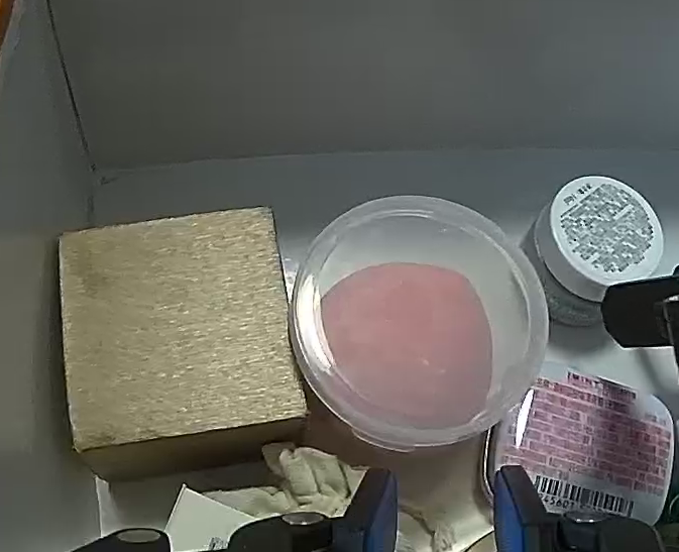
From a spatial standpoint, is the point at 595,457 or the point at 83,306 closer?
the point at 83,306

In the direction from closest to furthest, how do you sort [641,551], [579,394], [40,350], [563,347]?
[641,551], [40,350], [579,394], [563,347]

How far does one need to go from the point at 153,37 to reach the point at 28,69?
4.4cm

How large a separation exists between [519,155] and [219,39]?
0.402 feet

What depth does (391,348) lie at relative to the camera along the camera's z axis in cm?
18.4

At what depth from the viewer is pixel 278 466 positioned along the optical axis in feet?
0.606

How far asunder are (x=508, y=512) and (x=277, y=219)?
146mm

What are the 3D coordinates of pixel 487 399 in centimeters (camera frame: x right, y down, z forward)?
(3.6, 3.0, 17.8)

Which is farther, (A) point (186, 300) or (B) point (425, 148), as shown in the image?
(B) point (425, 148)

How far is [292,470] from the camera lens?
182 millimetres

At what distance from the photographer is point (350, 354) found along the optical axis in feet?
0.595

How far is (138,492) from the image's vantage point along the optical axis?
202mm

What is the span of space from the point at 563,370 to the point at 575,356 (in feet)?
0.078

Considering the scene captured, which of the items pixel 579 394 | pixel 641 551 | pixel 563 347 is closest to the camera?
pixel 641 551

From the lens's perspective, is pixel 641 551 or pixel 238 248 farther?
pixel 238 248

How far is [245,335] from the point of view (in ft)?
0.598

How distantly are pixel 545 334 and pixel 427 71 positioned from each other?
0.091 m

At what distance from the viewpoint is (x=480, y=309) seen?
19.0 centimetres

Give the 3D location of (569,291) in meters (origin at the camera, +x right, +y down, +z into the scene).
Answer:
(0.071, 0.004, 0.225)

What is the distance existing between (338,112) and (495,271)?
81mm

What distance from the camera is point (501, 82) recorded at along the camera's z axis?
23.1 centimetres

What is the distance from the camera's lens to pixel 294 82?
0.723 ft

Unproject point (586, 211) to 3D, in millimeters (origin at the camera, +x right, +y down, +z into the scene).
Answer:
(76, -21, 224)
